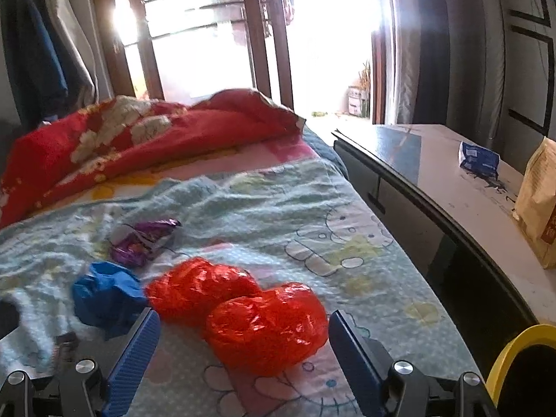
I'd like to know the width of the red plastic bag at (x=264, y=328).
7.1 cm

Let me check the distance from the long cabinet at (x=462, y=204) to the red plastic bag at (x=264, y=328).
64.7 cm

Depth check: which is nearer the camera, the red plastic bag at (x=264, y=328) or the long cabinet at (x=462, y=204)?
The red plastic bag

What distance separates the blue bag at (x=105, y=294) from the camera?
18.7 cm

